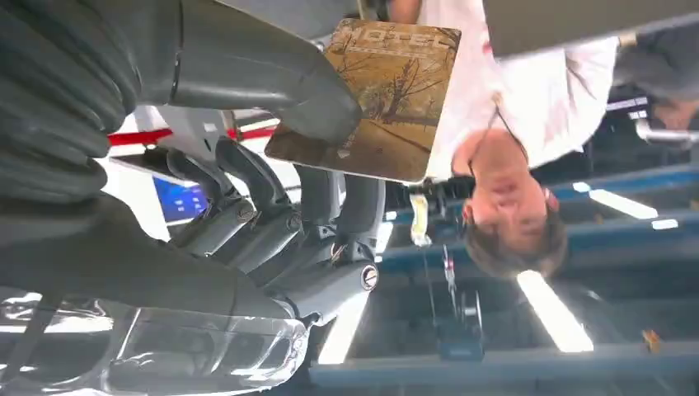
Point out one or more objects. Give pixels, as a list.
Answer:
- card (371, 99)

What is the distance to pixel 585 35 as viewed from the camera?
0.221m

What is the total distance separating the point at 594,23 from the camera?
22.1 centimetres

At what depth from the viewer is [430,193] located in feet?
7.051
